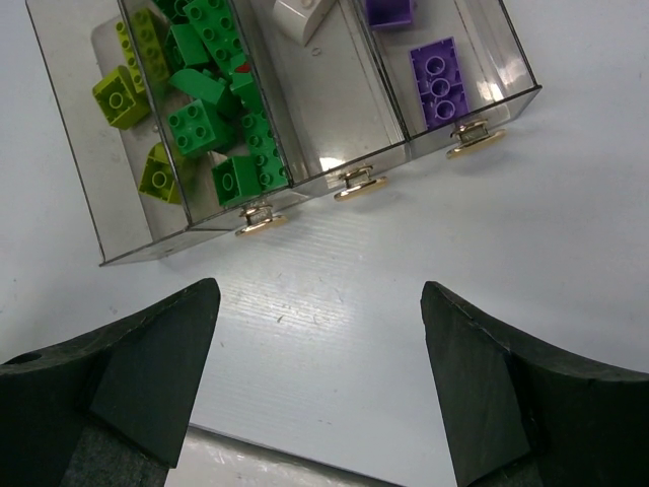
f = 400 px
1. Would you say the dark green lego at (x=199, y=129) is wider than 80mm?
No
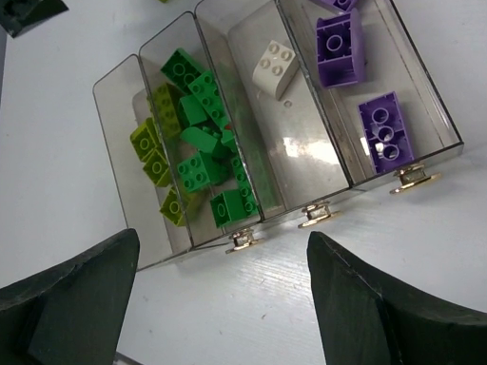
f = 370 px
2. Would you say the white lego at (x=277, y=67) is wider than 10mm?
Yes
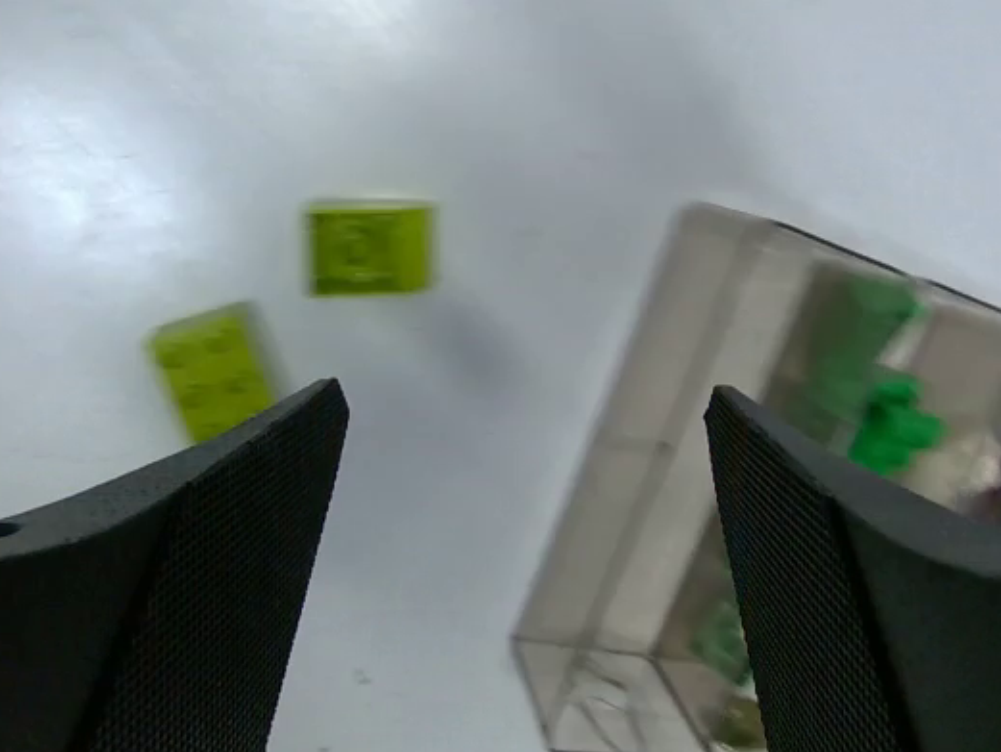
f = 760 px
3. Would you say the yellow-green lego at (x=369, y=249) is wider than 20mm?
Yes
